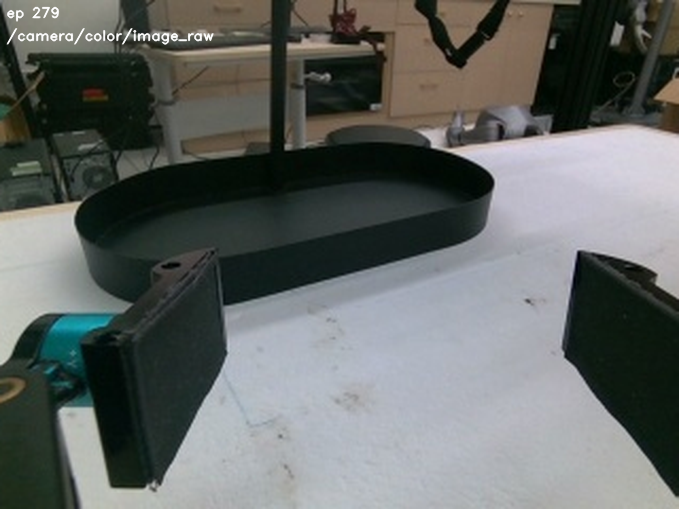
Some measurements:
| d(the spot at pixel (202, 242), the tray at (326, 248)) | 4.0 inches |
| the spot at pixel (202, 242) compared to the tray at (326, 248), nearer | the tray at (326, 248) |
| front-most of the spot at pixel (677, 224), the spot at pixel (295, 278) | the spot at pixel (295, 278) |
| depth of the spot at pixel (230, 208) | 14.7 inches |
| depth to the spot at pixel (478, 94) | 116.0 inches |
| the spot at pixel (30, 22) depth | 97.5 inches |
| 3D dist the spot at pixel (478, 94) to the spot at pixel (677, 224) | 111.6 inches |
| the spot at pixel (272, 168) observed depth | 15.4 inches |
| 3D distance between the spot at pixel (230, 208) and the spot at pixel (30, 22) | 113.3 inches |
